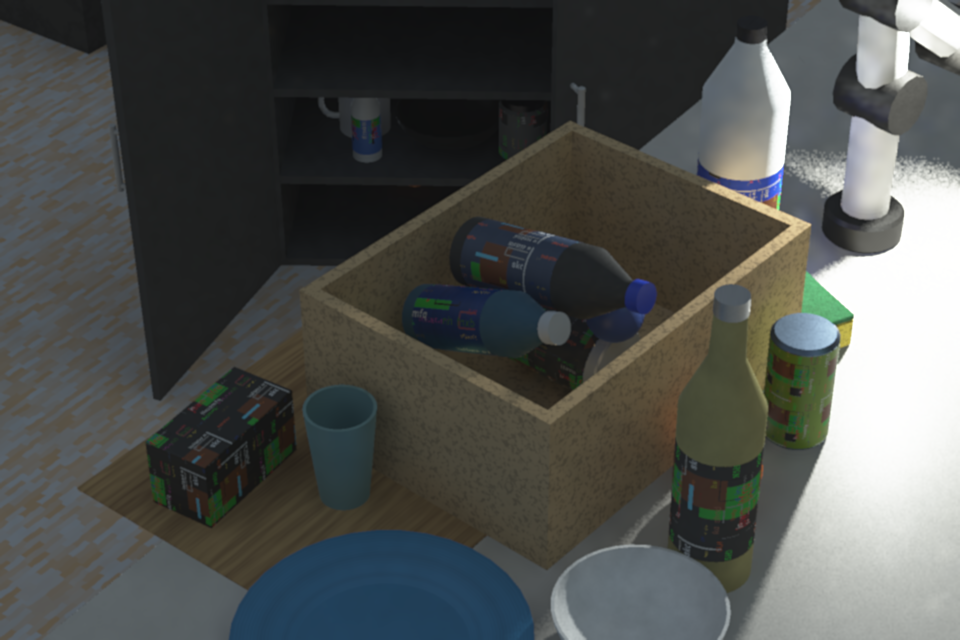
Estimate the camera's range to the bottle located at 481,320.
1.84 meters

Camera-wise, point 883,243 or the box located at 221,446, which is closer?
The box located at 221,446

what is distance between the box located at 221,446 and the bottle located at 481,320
0.26 meters

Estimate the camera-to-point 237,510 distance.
1.85 meters

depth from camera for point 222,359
3.30 meters

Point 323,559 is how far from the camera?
1.78 meters

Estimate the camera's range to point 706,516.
1.71 meters

